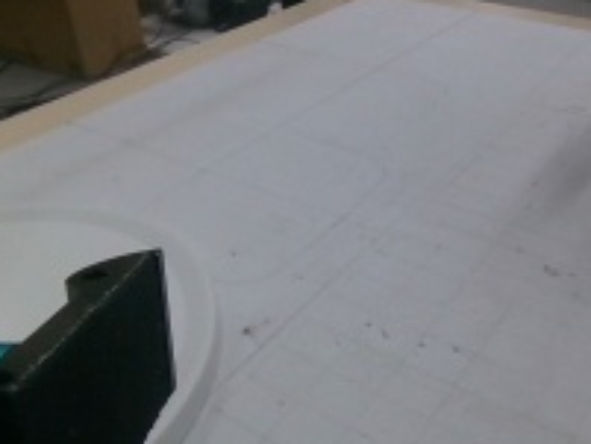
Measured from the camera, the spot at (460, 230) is 329 mm away.
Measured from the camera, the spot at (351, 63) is 537 mm away.
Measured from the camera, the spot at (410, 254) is 316 mm away.
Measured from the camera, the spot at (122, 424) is 80 mm away.
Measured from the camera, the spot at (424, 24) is 612 mm away.
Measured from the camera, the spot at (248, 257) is 323 mm away.
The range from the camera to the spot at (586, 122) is 427 mm.
